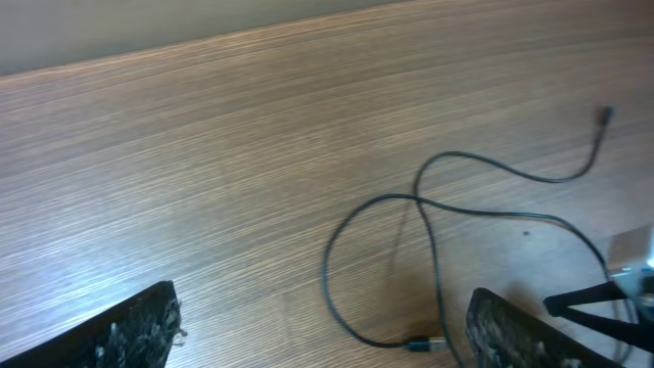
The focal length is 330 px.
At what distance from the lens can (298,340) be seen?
0.280 metres

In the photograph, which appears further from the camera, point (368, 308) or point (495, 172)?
point (495, 172)

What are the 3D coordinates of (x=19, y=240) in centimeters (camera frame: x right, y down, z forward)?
(-26.8, 4.9, 28.6)

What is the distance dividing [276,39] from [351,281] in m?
0.273

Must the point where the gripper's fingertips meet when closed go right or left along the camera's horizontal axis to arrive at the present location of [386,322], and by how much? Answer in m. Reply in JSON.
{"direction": "right", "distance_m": 0.053}

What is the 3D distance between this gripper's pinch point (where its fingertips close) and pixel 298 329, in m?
0.210

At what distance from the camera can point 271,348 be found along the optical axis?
27.7 cm

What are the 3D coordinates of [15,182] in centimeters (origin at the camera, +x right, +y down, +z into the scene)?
(-28.5, -0.2, 30.0)

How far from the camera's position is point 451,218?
0.325 meters

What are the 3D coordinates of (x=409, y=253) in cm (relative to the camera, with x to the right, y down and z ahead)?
(7.7, 6.4, 31.2)

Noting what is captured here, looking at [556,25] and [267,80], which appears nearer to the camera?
[267,80]

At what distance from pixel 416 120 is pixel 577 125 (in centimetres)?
19.0

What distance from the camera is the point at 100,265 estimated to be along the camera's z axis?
285 mm

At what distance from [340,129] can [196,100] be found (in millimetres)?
151

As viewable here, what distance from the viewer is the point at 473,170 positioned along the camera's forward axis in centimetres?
34.4

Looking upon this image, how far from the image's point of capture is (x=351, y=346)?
28.3 centimetres

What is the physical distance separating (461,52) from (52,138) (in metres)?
0.443

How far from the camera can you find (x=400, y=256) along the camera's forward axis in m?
0.310

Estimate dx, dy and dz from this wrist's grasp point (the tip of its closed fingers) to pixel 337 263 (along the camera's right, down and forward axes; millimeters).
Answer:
(10, 38, 208)

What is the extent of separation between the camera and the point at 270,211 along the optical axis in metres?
0.312

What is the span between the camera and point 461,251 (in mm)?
316

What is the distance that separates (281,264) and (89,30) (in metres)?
0.300

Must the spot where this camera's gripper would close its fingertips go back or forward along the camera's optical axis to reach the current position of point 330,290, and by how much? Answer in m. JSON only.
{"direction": "forward", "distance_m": 0.200}

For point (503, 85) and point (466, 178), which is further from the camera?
point (503, 85)

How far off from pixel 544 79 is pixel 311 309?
1.217 ft

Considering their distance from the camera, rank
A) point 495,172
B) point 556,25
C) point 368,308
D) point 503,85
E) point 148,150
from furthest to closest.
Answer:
point 556,25, point 503,85, point 495,172, point 148,150, point 368,308

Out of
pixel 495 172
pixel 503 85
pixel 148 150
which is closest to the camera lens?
pixel 148 150
